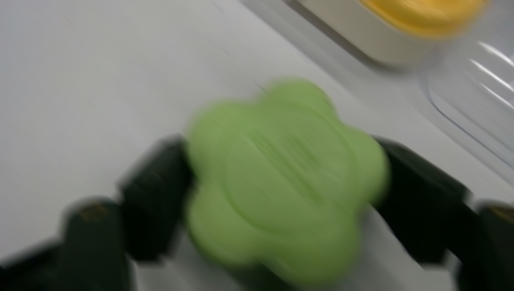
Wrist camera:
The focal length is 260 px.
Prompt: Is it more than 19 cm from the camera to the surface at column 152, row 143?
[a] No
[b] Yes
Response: [a]

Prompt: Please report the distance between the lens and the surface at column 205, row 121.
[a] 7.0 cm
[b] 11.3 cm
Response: [a]

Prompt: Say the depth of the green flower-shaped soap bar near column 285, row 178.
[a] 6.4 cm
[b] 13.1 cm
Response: [a]

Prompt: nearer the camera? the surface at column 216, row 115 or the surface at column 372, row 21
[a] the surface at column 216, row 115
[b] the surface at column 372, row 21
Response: [a]

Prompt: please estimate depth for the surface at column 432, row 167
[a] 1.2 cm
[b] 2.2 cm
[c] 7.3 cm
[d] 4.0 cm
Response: [c]

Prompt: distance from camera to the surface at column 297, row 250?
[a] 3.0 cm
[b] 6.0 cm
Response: [b]

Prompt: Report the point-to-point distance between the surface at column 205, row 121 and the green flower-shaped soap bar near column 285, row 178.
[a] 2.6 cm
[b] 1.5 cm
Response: [a]

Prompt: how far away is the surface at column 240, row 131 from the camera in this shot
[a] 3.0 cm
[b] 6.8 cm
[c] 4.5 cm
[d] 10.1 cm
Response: [b]

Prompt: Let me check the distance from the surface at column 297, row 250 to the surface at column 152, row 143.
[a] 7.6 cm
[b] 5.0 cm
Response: [a]

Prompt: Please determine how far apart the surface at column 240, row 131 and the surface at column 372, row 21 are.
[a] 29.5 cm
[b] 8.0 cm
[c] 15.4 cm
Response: [b]

